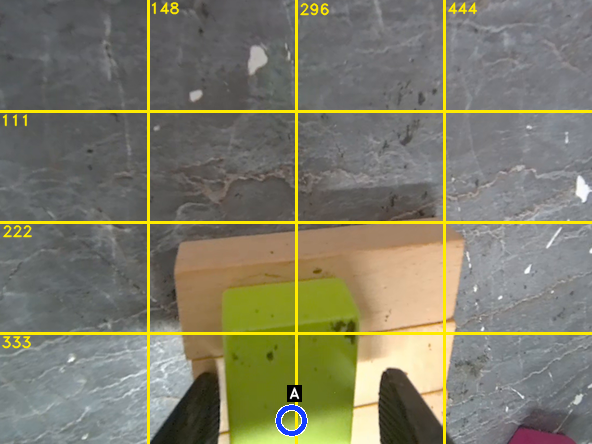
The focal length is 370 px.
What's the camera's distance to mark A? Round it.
9cm
